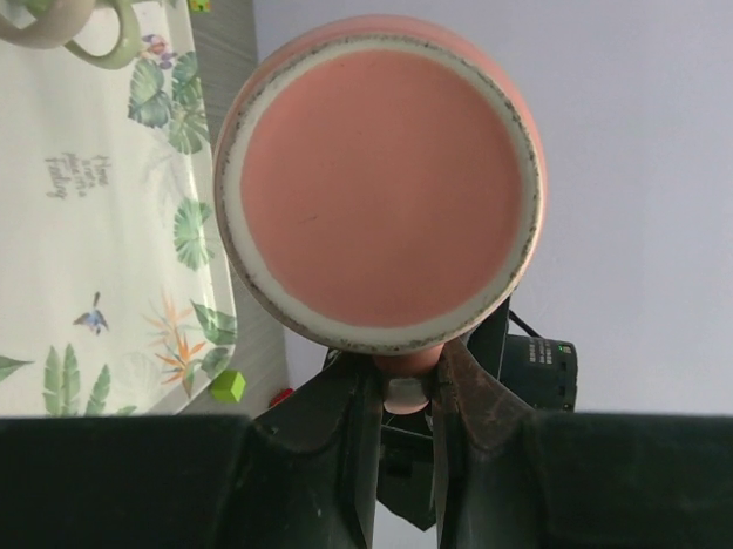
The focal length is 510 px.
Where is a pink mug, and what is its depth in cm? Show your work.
Position in the image: (381, 176)
Edges: (215, 185), (544, 185)
Size in pixels = 544 - 215 = 329 px
Actual size: about 5.8 cm
Distance = focal length * actual size / size in pixels = 510 * 5.8 / 329 = 9.0 cm
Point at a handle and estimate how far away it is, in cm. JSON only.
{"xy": [58, 26], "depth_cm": 23.1}
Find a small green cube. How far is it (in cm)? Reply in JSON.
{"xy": [226, 390], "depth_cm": 52.9}
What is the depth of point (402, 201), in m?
0.09
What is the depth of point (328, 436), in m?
0.07
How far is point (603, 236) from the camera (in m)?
0.66
